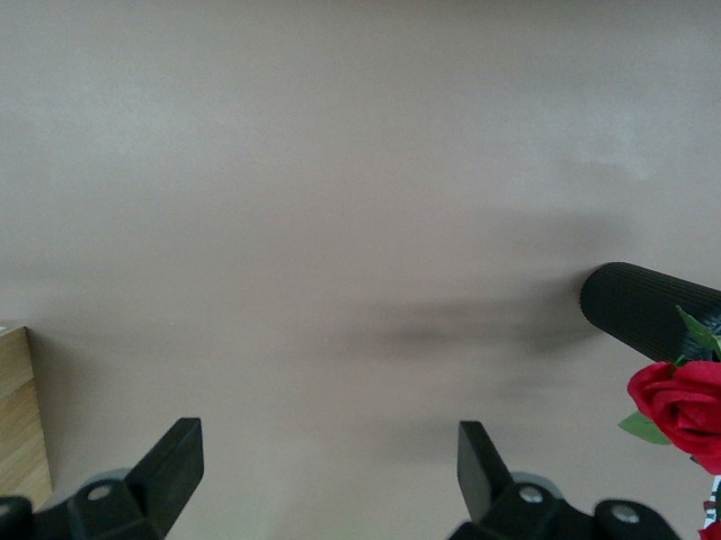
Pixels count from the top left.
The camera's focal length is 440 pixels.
<question>how much further does the gripper need to advance to be level with the red rose located at 683,405
[A] 9.8 inches
[B] 20.3 inches
[C] 4.8 inches
[D] 2.3 inches</question>
<answer>[C]</answer>
<question>By how much, and which way, is the red rose located at 683,405 off to the side of the gripper?
[A] 9.0 inches left
[B] 9.0 inches right</question>
<answer>[B]</answer>
